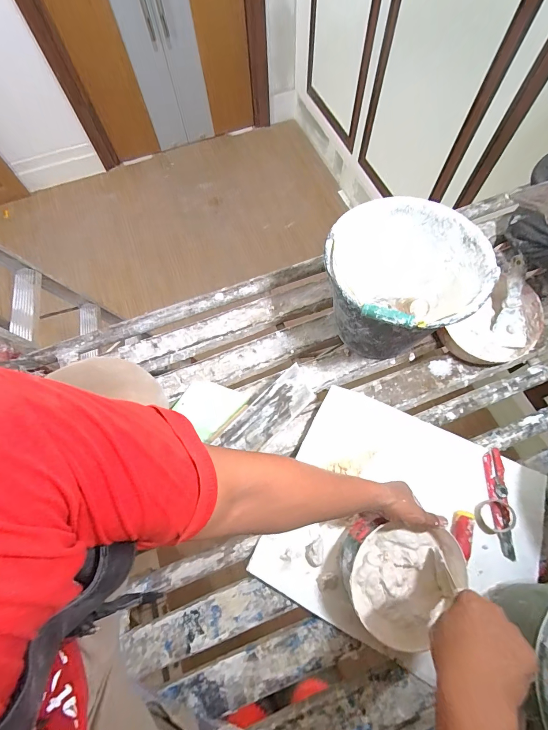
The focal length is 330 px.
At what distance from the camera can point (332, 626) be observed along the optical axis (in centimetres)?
53.9

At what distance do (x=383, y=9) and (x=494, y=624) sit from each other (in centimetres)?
272.2

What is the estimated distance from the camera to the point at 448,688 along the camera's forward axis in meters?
0.308

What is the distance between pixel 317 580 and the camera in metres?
0.556

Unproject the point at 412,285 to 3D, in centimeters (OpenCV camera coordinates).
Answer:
(30.0, -17.1, 71.2)

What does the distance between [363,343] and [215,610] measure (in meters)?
0.547

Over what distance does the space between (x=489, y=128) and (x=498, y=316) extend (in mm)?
1379

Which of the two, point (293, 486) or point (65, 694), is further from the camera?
point (293, 486)

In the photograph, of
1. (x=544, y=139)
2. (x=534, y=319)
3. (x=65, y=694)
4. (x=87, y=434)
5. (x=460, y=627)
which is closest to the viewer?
(x=87, y=434)

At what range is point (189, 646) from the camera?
0.538 metres

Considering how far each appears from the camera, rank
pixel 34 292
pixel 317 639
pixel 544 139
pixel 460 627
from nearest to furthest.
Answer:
pixel 460 627
pixel 317 639
pixel 34 292
pixel 544 139

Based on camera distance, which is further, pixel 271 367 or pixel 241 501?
pixel 271 367

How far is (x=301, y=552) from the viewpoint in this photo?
57.2 cm

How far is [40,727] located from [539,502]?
713 millimetres

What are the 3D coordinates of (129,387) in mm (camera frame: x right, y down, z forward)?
(-140, 22, 320)

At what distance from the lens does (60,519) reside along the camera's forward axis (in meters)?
0.186

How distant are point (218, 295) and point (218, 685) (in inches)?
28.61

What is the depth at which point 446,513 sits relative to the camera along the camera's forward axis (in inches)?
22.61

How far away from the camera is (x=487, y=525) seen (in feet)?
1.858

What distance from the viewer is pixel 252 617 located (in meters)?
0.550

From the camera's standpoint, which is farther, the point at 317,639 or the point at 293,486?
the point at 317,639

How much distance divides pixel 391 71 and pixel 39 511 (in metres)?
2.824

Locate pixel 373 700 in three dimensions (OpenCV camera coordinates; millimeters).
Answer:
(151, 509, 499)
